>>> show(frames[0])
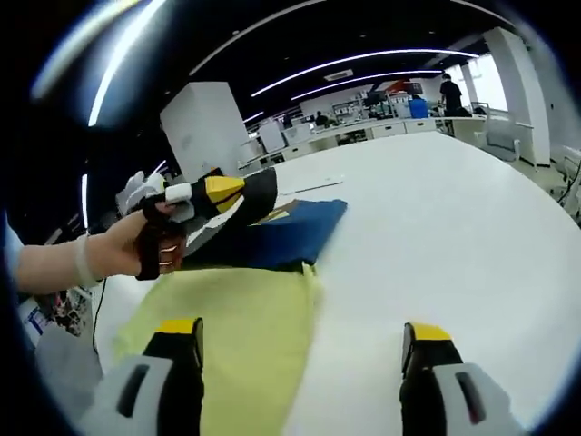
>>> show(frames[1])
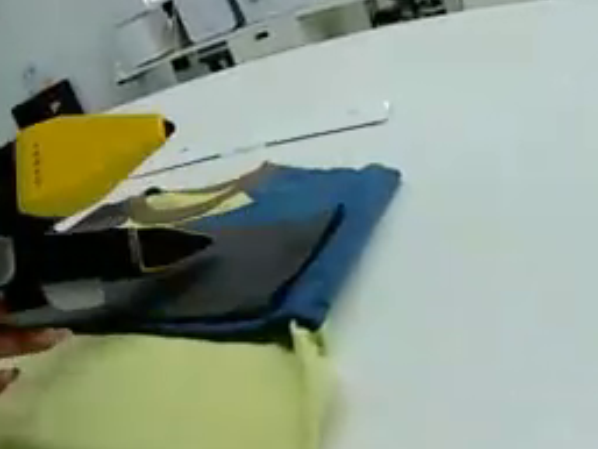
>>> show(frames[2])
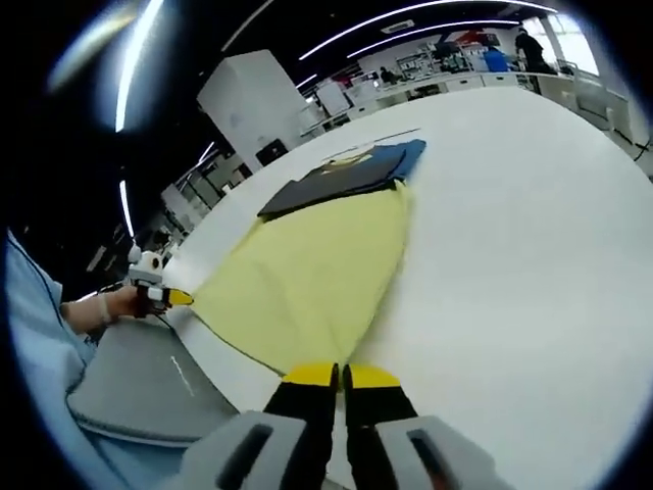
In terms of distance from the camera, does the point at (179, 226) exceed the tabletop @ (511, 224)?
yes

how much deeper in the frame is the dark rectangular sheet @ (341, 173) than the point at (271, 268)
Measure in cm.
12.1

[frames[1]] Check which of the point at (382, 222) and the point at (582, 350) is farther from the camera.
point at (382, 222)

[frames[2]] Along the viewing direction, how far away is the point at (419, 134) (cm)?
37.1

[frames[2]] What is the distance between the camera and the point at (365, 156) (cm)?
39.5

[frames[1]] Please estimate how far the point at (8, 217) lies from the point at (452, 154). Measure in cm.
27.6

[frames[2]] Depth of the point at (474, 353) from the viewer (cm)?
9.6

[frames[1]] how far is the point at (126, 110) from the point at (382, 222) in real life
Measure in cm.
93.7

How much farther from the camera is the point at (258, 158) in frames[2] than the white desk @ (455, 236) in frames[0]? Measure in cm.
243.4

